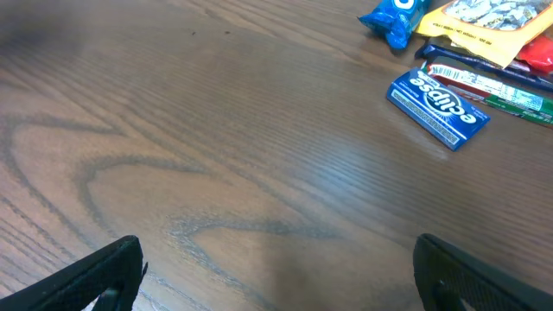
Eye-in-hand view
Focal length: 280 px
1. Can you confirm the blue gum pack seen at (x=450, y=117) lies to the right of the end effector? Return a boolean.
True
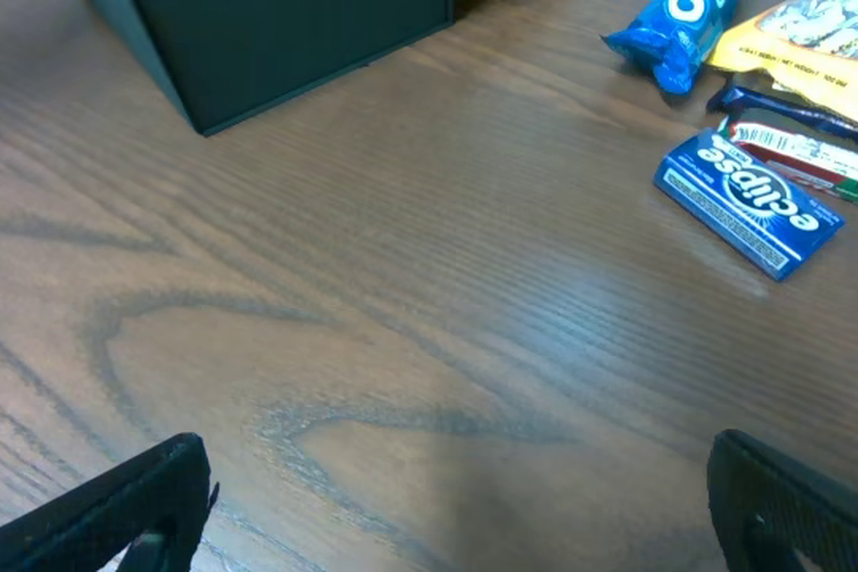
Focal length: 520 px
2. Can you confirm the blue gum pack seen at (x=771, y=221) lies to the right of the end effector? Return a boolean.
True
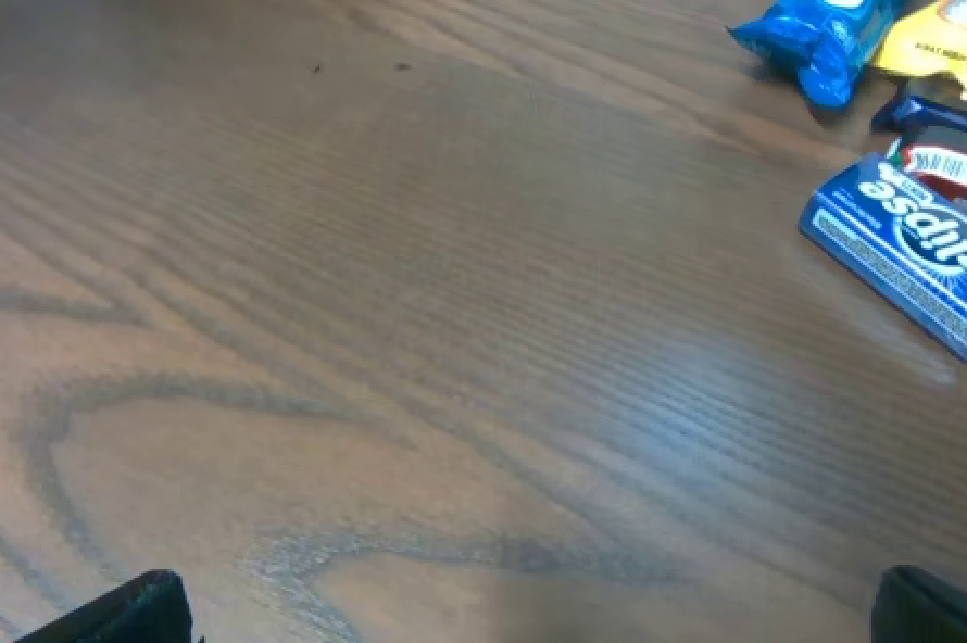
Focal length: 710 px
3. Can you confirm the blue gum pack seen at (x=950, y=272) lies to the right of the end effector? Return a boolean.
True
